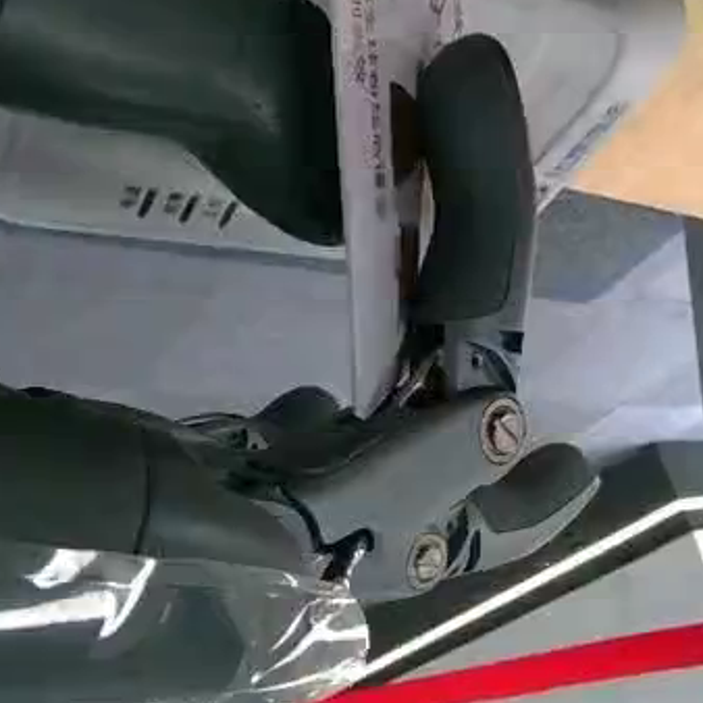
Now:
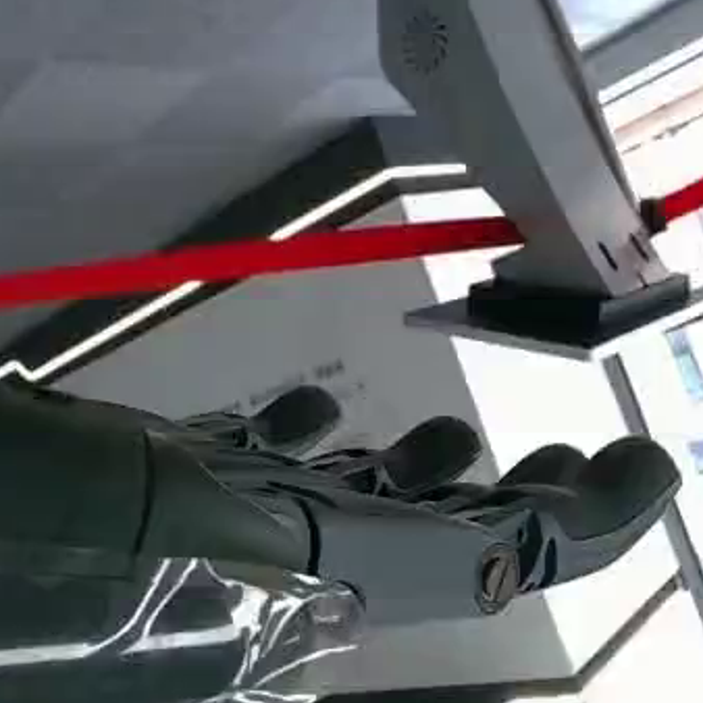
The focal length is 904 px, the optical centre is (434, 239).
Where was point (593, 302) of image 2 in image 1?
out of view
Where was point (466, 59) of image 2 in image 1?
out of view
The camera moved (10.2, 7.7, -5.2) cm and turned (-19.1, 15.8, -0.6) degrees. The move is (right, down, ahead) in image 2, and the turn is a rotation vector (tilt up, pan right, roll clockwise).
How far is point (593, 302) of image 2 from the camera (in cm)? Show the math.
In image 1: out of view, so can't triangulate
Depth by eye: about 122.1 cm
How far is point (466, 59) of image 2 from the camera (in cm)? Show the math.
In image 1: out of view, so can't triangulate
Depth by eye: about 133.5 cm
